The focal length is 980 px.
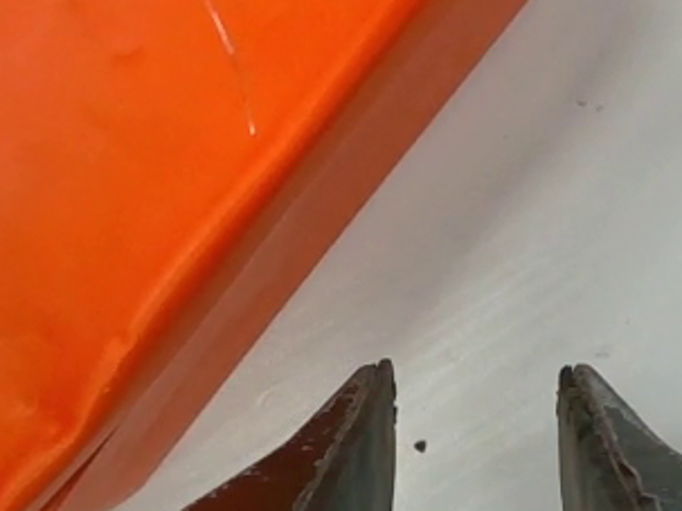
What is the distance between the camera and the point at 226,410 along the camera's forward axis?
8.74 inches

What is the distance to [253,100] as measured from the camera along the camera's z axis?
157mm

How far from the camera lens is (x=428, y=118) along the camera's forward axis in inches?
8.37

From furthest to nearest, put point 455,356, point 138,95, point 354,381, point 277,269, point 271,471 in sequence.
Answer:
point 455,356
point 277,269
point 138,95
point 354,381
point 271,471

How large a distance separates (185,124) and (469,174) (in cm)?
7.8

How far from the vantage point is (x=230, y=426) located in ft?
0.727

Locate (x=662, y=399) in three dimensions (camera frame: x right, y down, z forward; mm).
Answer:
(71, 32, 206)

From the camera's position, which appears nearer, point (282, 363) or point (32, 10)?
point (32, 10)

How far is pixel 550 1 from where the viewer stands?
0.216 meters

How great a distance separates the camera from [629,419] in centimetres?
11.4

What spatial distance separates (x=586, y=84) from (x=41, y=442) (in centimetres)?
13.3

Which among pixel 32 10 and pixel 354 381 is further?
pixel 32 10

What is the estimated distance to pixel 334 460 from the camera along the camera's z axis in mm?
102

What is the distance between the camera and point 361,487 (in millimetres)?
109

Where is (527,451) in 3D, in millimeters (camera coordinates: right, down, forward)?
(42, 43, 210)

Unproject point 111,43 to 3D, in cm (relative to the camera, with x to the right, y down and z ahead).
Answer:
(-3.6, -3.4, 16.2)

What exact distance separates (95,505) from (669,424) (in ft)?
0.392

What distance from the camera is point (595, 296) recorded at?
0.210 m

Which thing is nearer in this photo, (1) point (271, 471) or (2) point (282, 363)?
(1) point (271, 471)

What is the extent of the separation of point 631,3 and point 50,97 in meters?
0.125

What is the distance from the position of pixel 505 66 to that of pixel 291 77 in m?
0.076

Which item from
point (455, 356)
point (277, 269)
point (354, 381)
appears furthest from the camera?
point (455, 356)

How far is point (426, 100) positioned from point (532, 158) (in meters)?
0.032
